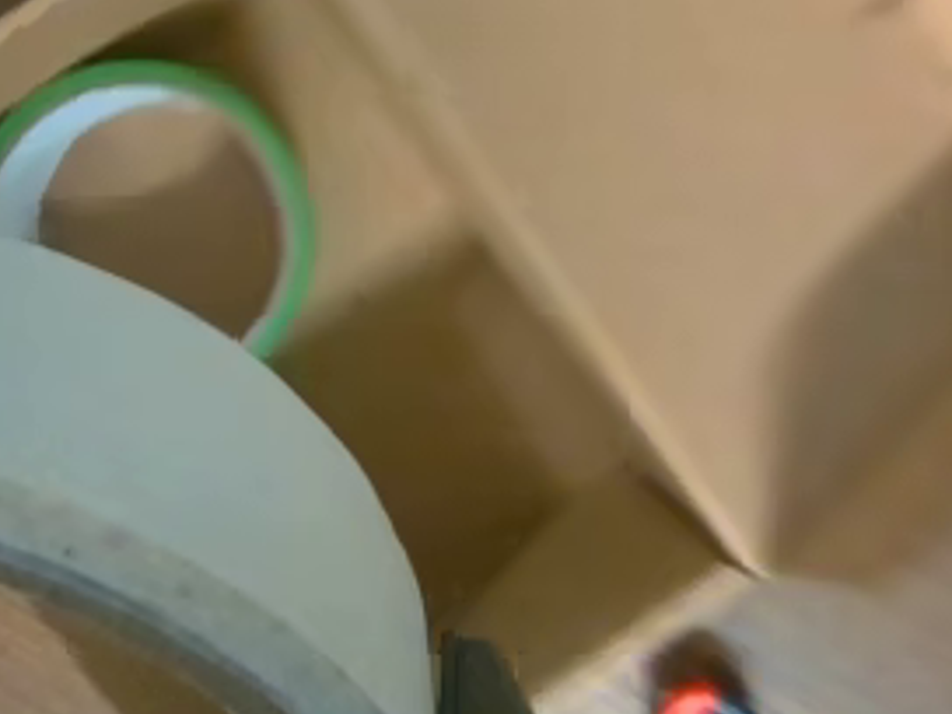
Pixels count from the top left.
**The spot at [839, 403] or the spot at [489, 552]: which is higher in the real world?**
spot at [839, 403]

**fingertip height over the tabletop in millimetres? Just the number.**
251

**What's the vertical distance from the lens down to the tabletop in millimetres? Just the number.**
342

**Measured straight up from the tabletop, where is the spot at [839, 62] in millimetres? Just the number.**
61

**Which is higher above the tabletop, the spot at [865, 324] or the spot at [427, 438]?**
spot at [865, 324]

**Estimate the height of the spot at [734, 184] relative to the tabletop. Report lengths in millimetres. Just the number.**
78

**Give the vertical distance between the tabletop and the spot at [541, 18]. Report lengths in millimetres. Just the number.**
90

